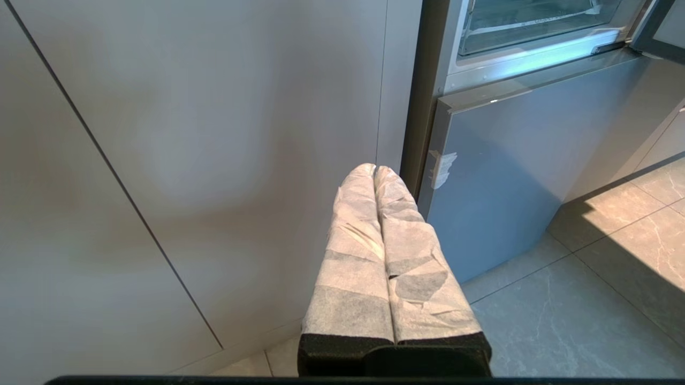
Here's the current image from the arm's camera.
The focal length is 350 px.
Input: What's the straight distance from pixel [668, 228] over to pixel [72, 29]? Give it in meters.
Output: 2.01
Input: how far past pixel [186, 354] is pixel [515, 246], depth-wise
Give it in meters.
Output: 0.34
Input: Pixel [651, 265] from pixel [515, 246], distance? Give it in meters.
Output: 0.59
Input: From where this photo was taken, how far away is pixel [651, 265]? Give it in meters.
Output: 1.34
